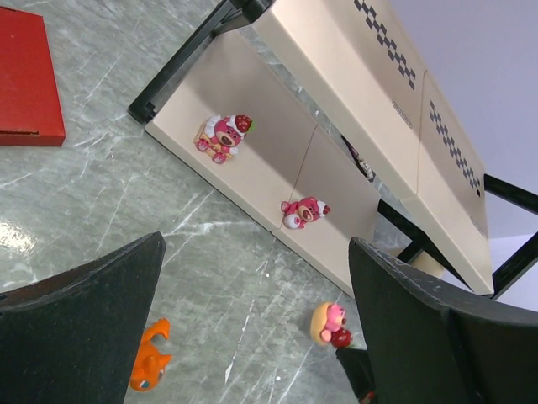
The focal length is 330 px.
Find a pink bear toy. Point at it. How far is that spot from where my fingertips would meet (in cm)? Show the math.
Where the fingertips would meet: at (254, 243), depth ≈ 14.9 cm
Pink bear toy: at (301, 212), depth ≈ 47.8 cm
Ahead = object depth - fingertip depth = 47.8 - 14.9 = 32.9 cm
Right of the fingertips ≈ 5.4 cm
Down from the fingertips ≈ -0.6 cm
Straight-line distance = √(ahead² + right² + down²) = √(32.9² + 5.4² + (-0.6)²) = 33.3 cm
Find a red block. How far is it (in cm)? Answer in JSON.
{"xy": [30, 111], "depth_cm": 30.3}
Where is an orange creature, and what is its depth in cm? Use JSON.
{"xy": [150, 364], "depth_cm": 29.4}
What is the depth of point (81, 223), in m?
0.334
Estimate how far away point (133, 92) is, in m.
0.405
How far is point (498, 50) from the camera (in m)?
0.569
